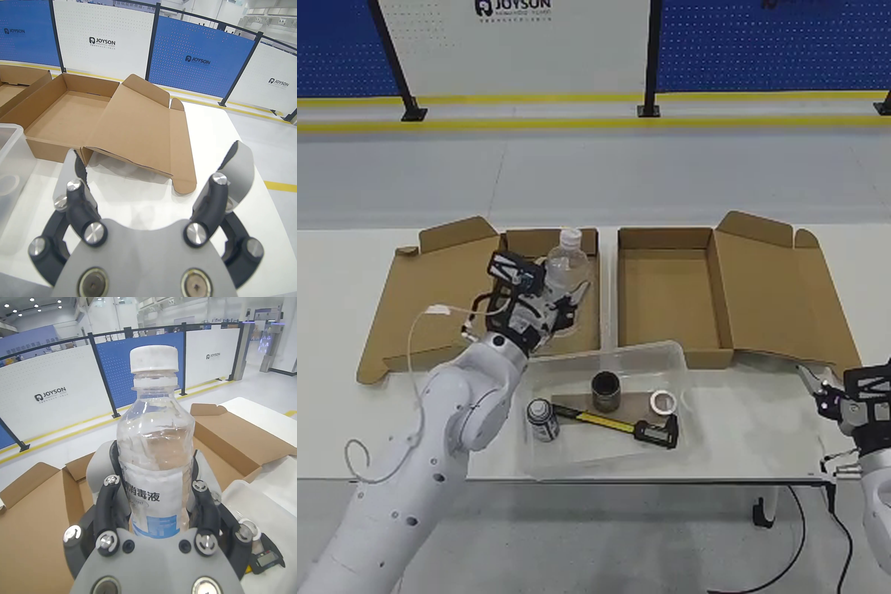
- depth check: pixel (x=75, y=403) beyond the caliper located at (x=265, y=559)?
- Yes
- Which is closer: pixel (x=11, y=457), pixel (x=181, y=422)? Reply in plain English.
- Closer: pixel (x=181, y=422)
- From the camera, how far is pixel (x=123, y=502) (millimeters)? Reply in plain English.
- Approximately 96 millimeters.
